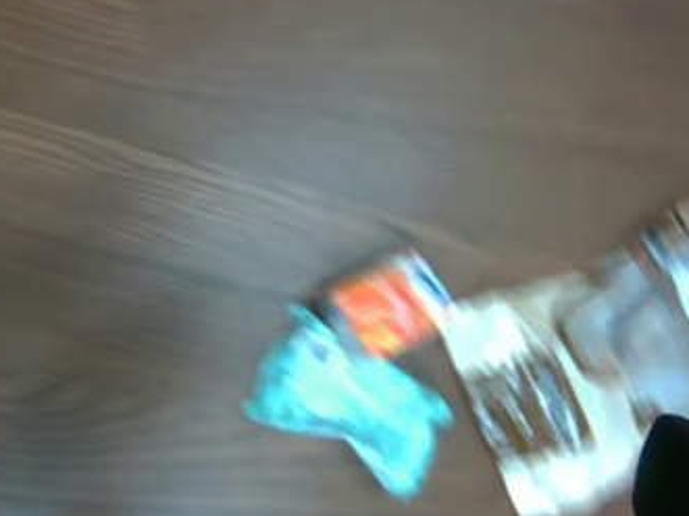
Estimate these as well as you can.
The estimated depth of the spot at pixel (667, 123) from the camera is 54.6 cm.
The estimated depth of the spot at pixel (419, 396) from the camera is 46.8 cm.
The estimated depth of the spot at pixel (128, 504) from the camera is 44.0 cm.
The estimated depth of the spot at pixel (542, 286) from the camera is 51.8 cm.
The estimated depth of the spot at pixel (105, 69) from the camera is 43.5 cm.
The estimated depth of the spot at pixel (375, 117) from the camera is 48.5 cm.
